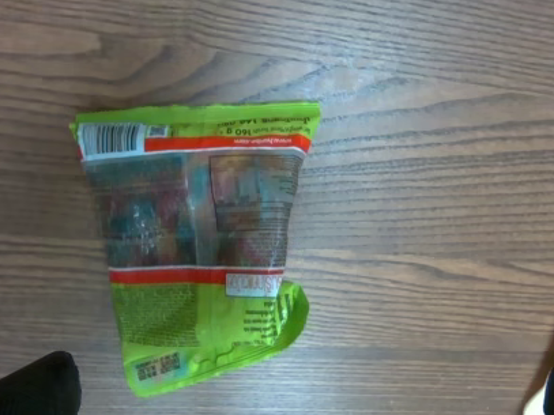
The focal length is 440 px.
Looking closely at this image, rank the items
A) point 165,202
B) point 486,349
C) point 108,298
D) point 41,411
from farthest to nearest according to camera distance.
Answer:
point 486,349, point 108,298, point 165,202, point 41,411

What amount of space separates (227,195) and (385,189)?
0.11 metres

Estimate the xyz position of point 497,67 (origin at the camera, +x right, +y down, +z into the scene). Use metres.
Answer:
(0.148, -0.094, 0.289)

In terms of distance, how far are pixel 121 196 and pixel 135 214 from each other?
0.043ft

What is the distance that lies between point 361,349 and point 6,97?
0.921 ft

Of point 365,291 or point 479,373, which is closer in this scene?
point 365,291

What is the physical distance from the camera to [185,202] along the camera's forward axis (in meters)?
0.25

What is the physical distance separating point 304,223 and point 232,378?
0.12 metres

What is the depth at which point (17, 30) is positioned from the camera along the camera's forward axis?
260 millimetres

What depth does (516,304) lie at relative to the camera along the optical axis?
12.83 inches

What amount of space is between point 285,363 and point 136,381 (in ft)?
0.33

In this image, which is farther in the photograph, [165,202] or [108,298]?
[108,298]

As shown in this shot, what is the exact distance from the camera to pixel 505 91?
0.29 meters

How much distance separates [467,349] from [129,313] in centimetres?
24.7

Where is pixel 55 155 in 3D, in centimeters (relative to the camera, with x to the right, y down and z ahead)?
(-13.3, -3.1, 27.5)

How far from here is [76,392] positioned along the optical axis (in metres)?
0.10

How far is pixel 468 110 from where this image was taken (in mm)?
293

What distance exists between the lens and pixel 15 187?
0.905 feet

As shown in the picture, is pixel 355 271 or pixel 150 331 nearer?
pixel 150 331

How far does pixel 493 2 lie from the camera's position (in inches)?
11.03

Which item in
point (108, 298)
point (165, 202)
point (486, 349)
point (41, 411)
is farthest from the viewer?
point (486, 349)

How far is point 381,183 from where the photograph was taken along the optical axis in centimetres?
29.7

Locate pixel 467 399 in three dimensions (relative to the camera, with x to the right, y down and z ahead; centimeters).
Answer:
(15.3, 15.4, 33.9)
